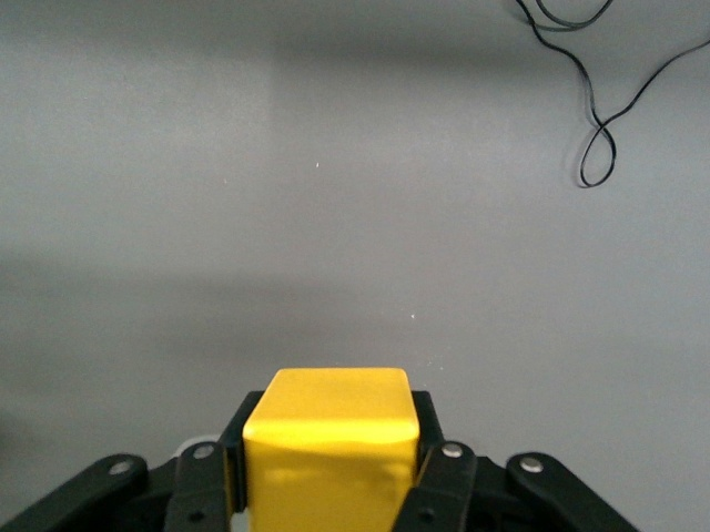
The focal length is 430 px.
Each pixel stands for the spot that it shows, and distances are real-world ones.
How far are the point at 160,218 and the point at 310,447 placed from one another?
523mm

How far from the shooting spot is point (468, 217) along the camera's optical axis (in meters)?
0.55

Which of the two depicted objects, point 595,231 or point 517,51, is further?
point 595,231

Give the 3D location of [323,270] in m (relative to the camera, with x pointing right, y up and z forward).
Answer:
(-0.046, -0.004, 0.570)

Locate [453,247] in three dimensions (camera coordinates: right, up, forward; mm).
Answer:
(123, 26, 556)

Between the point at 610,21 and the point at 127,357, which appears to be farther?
the point at 127,357

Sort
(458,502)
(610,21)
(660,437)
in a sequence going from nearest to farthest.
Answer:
(458,502)
(610,21)
(660,437)

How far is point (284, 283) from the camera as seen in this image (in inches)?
22.67

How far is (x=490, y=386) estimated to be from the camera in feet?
1.95

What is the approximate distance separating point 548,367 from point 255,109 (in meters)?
0.51

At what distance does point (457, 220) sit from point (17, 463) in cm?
75.0

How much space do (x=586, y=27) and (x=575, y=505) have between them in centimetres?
57.1

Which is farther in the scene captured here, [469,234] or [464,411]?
[464,411]

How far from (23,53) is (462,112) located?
0.55m

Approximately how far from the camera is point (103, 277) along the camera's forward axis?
1.921 feet

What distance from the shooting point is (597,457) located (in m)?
0.61

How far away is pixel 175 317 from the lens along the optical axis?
593mm

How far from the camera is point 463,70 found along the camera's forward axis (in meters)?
0.51

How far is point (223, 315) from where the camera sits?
58.9cm

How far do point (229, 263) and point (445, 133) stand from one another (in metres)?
0.33

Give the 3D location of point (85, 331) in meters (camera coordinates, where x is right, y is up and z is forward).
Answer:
(-0.386, -0.091, 0.603)

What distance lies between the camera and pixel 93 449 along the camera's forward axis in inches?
25.28

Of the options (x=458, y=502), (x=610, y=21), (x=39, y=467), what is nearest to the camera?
(x=458, y=502)
